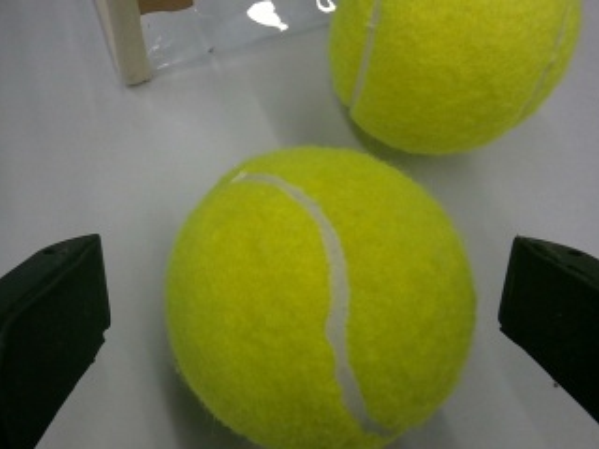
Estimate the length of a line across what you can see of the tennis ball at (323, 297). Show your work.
Actual span ≈ 6.0 cm
Opposite edges: (165, 297), (476, 297)
Span in pixels = 476 - 165 = 311 px
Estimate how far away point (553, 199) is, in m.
0.14
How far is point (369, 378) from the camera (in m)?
0.06
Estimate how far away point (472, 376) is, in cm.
12.1
